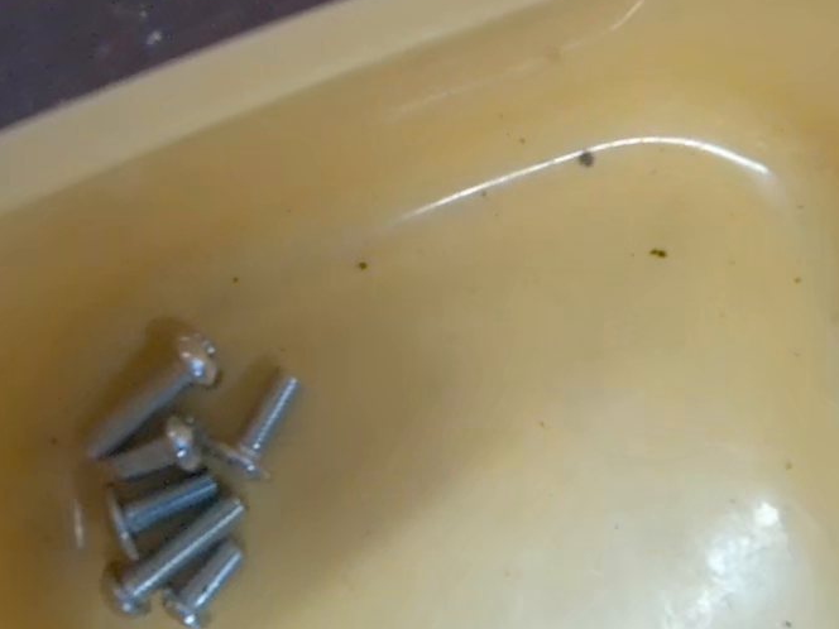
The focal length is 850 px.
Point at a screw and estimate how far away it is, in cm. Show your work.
Position in the image: (192, 365)
Opposite edges: (113, 452), (210, 343)
Size in the image = √((210 − 113)² + (452 − 343)²) = 146 px
True size ≈ 2.2 cm
Depth = focal length × true size / size in the image = 850 × 2.2 / 146 = 12.8 cm
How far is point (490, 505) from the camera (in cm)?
14.6
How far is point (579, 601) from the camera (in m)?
0.150
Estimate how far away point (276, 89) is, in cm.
7.3
